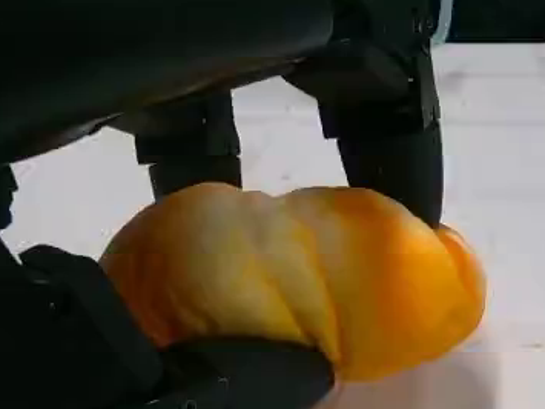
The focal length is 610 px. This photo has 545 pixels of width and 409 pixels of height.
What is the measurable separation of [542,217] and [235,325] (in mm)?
191

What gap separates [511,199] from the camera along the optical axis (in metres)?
0.269

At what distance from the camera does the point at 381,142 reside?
138 mm

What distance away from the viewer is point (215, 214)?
0.118 m

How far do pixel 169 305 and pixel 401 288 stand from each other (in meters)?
0.046

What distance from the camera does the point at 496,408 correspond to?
6.57 inches

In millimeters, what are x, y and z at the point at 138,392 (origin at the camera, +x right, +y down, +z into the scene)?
(-19, 27, 90)

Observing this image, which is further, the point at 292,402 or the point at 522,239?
the point at 522,239

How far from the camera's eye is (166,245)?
0.115m

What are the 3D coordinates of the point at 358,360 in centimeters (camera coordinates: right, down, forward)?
(1.8, 3.3, 12.5)

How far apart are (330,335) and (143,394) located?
4.1 cm

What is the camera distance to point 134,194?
1.011ft

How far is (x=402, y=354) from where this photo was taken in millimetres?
127

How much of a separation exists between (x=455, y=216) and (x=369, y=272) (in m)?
0.153

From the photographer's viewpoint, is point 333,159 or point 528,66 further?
point 528,66

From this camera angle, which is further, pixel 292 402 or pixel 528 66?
pixel 528 66

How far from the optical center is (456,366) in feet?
0.601
